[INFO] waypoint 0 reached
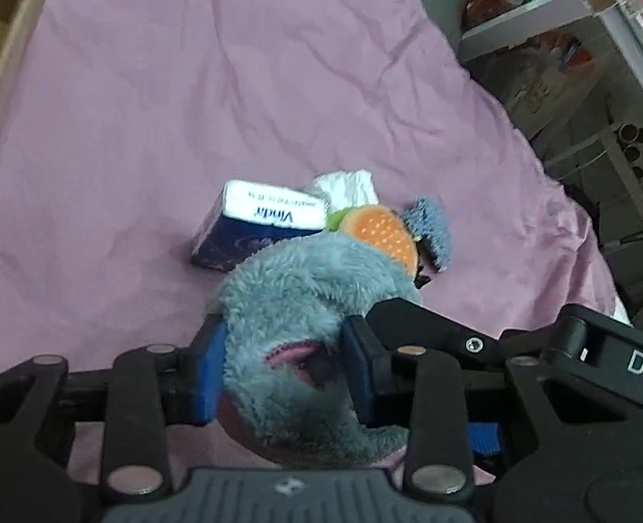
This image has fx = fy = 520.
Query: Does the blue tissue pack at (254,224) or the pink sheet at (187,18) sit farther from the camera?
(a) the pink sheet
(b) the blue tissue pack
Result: a
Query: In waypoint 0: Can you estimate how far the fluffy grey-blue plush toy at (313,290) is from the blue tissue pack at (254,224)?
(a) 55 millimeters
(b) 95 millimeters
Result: b
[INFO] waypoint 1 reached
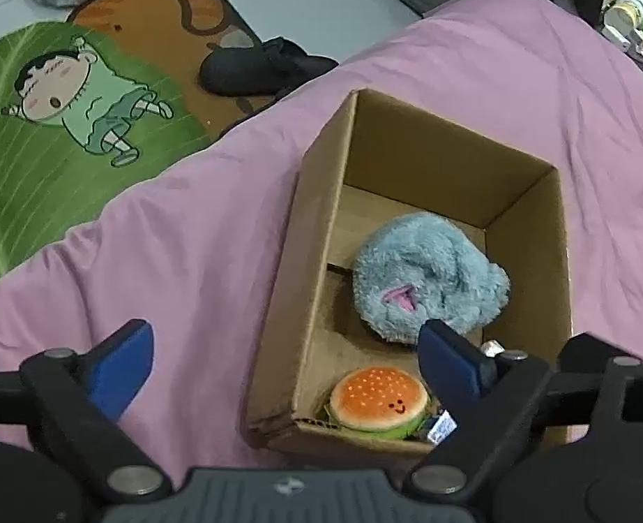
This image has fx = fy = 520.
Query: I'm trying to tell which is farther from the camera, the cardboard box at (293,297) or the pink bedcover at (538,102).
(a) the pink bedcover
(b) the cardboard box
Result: a
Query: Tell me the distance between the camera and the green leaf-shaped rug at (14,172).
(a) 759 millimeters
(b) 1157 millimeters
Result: a
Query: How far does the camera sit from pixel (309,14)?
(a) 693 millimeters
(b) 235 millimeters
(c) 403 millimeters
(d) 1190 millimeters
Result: d
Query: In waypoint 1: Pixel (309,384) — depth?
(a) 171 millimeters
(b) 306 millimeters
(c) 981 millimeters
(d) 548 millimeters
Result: b
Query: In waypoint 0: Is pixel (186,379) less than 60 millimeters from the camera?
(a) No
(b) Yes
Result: a
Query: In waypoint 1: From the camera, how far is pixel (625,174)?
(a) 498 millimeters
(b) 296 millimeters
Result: a
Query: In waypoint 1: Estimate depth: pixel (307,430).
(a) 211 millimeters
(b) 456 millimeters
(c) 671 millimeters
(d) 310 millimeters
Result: a
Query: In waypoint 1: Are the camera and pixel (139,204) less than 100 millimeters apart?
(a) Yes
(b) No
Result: b
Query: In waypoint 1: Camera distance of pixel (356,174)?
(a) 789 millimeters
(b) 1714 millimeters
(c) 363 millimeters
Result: c
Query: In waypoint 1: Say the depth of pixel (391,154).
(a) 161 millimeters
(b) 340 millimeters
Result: b
